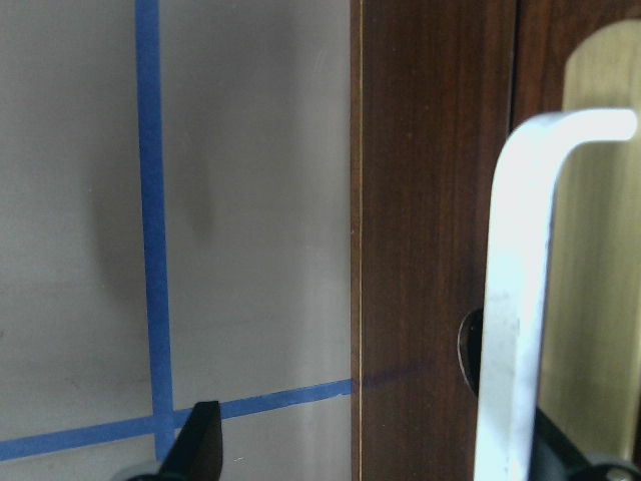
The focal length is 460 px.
does the spot at column 511, row 232 sit closer to the lens than the spot at column 423, row 68 does
[1] No [2] Yes
[2]
how far apart the spot at column 618, row 404 and the spot at column 511, row 232
[1] 0.036 m [2] 0.055 m
[2]
What is the depth value of the spot at column 359, row 199?
[1] 0.177 m [2] 0.252 m
[2]
distance from camera to the spot at column 446, row 443?
[1] 0.205 m [2] 0.062 m [3] 0.113 m
[1]
In three-dimensional space, how far apart are the spot at column 14, row 154 and the spot at column 446, row 443?
[1] 0.225 m [2] 0.104 m [3] 0.486 m [4] 1.052 m
[1]
0.4 m — is the spot at column 14, row 154 closer than that to the camera?
[1] Yes [2] No
[1]
